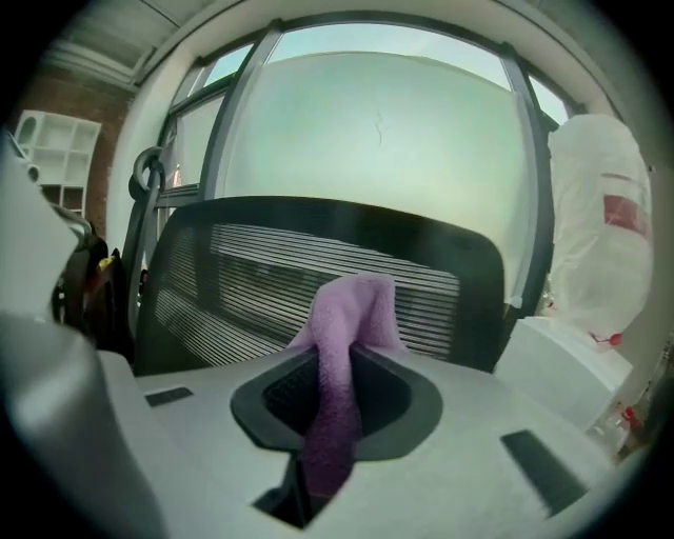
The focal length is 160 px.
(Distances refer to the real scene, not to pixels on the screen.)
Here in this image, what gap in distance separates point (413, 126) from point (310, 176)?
20.26 inches

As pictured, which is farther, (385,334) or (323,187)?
(323,187)

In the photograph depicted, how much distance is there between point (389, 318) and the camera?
0.104m

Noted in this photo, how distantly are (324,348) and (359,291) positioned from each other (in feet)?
0.148

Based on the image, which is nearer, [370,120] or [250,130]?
[370,120]

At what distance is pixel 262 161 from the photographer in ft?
2.234

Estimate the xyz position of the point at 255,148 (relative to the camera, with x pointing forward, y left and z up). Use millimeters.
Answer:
(675, 446, 613)

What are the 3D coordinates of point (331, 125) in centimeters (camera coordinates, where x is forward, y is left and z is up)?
(59.1, 3.8, 63.5)

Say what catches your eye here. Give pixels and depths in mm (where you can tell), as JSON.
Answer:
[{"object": "cloth", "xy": [342, 364], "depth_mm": 91}, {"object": "large window", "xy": [380, 126]}]

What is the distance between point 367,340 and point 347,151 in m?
0.740

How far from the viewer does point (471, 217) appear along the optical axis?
0.553 meters

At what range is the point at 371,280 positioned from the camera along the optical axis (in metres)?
0.110

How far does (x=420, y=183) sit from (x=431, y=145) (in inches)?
7.48

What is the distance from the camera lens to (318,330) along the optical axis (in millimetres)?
97

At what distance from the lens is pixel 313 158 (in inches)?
24.97

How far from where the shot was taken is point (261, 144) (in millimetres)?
664

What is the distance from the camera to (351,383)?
90 mm

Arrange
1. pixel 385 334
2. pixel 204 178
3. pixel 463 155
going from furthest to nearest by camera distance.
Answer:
pixel 204 178 > pixel 463 155 > pixel 385 334
